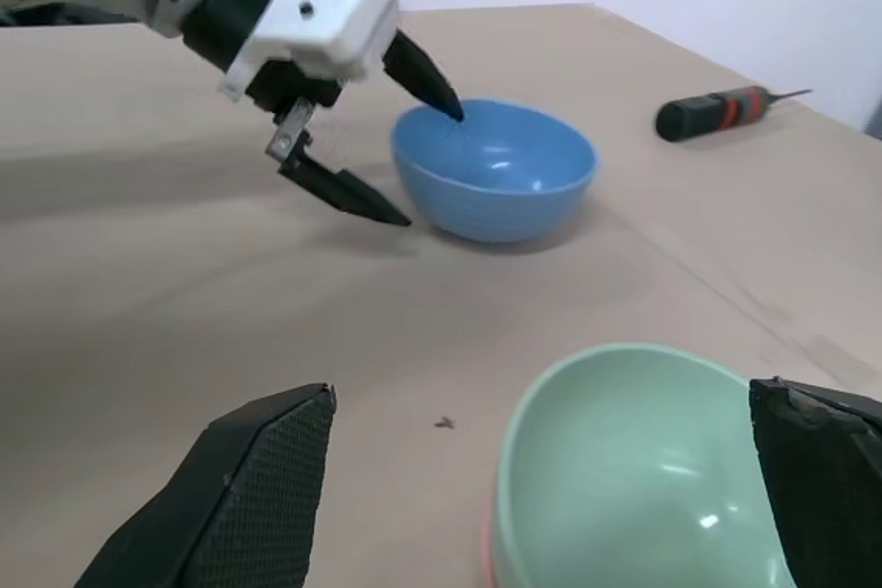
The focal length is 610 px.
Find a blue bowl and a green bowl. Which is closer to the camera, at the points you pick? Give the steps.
Blue bowl: pixel (500, 177), depth ≈ 44.1 cm
Green bowl: pixel (678, 514), depth ≈ 24.3 cm
Compare the depths: 24.3 < 44.1
Closer to the camera: green bowl
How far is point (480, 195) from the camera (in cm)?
35.2
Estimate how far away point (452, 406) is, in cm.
29.7
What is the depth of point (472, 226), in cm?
37.1
